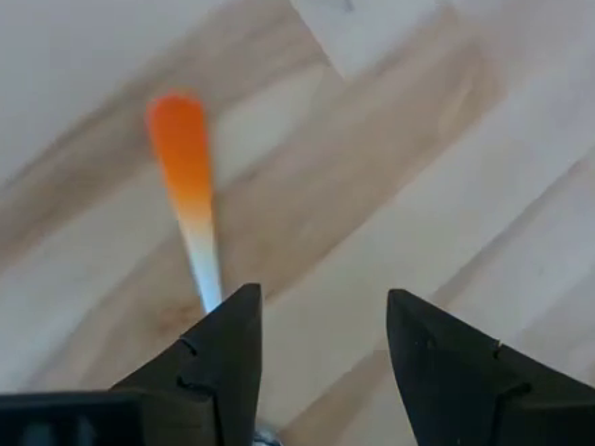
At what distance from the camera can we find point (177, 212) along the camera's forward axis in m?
0.140

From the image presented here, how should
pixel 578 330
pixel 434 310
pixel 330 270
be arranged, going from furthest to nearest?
pixel 578 330 → pixel 330 270 → pixel 434 310

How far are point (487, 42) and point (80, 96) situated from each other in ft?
0.458

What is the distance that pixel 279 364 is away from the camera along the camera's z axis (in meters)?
0.161

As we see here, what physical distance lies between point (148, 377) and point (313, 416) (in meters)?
0.123

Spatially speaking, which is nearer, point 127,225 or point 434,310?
point 434,310

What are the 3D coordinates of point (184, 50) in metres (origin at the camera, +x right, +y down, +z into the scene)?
(-0.034, -0.052, 0.133)

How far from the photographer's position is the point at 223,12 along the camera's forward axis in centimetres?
13.4

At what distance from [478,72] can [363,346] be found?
11.1 centimetres

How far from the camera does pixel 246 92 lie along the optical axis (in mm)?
140

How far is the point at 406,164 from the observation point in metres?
0.160

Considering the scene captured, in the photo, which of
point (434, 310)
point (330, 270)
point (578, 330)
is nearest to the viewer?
point (434, 310)

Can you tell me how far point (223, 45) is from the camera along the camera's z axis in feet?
0.445

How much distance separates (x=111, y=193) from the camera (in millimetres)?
134

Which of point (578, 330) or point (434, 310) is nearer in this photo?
point (434, 310)

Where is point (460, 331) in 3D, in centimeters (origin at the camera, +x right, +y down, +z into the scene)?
(3.0, 2.0, 8.0)

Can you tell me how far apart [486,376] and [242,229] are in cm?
9.7

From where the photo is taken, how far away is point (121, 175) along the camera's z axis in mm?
134

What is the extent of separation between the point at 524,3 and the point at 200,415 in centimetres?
17.7

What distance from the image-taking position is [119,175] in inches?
5.27

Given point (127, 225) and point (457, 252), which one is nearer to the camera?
point (127, 225)

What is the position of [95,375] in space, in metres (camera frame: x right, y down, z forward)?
(-0.067, 0.051, 0.143)

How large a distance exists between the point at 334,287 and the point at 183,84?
3.40 inches
